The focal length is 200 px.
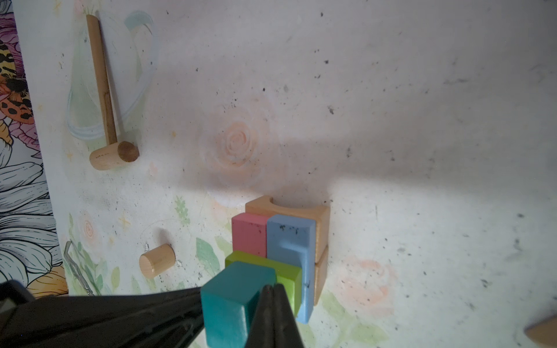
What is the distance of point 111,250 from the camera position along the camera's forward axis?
1.103 ft

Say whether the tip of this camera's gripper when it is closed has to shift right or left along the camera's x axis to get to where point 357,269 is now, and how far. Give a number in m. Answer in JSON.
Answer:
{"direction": "right", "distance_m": 0.065}

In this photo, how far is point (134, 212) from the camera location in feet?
0.930

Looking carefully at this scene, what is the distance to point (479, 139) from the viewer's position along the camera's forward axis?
10.6cm

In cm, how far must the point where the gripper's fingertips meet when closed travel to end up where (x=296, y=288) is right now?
2.3

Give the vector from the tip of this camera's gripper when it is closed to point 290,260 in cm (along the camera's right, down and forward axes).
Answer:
(1.2, -0.7, 2.6)

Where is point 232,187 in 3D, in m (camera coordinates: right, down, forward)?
(-0.040, 0.003, 0.192)

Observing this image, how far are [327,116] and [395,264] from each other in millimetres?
107

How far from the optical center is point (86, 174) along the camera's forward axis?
336mm

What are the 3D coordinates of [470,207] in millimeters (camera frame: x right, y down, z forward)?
(114, 12, 112)

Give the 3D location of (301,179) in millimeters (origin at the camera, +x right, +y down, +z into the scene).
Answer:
(23, -3, 157)

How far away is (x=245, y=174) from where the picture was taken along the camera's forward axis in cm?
18.2

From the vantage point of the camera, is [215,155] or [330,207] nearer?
[330,207]

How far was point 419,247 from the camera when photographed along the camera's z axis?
0.416 feet

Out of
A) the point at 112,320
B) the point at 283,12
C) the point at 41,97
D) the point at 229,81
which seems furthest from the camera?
the point at 41,97

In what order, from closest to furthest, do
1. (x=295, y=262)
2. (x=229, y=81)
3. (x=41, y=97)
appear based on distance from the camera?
(x=295, y=262) → (x=229, y=81) → (x=41, y=97)

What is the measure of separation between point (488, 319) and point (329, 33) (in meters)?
0.194

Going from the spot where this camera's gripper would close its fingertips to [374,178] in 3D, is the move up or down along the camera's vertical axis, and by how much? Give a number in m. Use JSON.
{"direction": "up", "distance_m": 0.054}

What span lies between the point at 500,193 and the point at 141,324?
19.2 centimetres

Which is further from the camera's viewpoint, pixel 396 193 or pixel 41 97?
pixel 41 97

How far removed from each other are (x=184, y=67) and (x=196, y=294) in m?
0.195

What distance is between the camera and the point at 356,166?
13.7 cm

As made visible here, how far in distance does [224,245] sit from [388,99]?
187 millimetres

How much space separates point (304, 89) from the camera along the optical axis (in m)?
0.146

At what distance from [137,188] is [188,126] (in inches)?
5.14

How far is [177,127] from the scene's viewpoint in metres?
0.214
